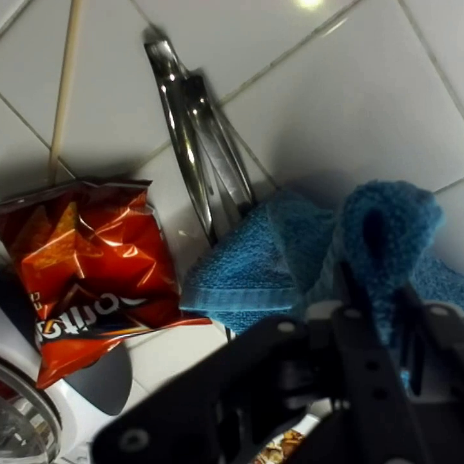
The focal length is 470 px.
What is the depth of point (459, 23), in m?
0.227
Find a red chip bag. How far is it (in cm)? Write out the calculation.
Position in the image: (79, 234)
Edges: (57, 186), (119, 342)
Span in the image = sqrt((119 - 57)^2 + (342 - 186)^2) = 168 px
Physical span: about 10.7 cm
Distance = focal length * physical span / span in the image = 470 * 10.7 / 168 = 29.9 cm
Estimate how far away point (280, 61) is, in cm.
25.2
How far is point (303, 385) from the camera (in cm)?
12.2
